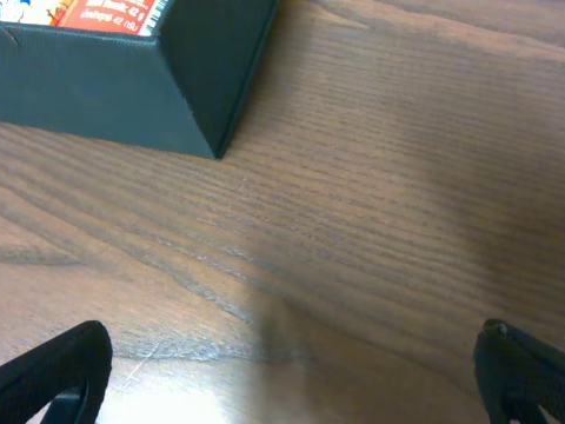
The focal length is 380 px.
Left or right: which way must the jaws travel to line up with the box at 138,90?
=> I'd say left.
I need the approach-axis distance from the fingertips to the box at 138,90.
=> About 0.089 metres.
